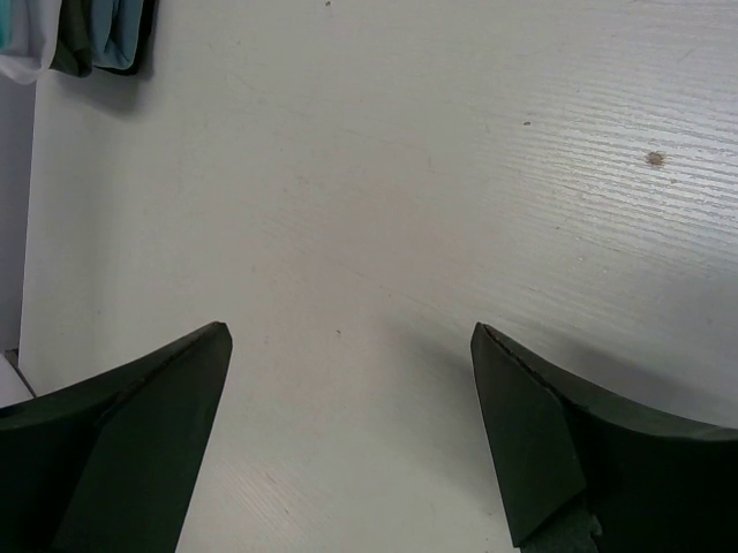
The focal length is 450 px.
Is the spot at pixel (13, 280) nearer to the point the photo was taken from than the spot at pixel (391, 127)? no
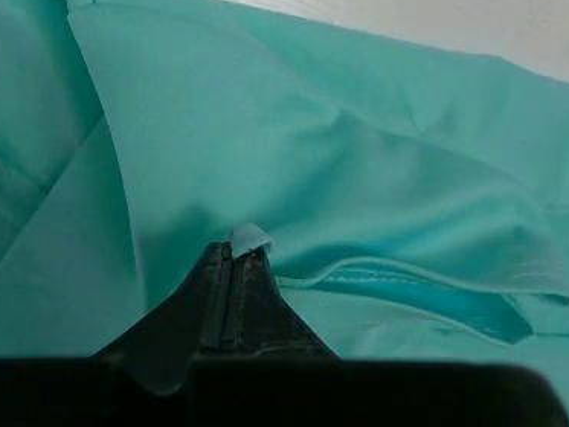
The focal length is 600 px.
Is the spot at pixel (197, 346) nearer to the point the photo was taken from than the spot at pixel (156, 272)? yes
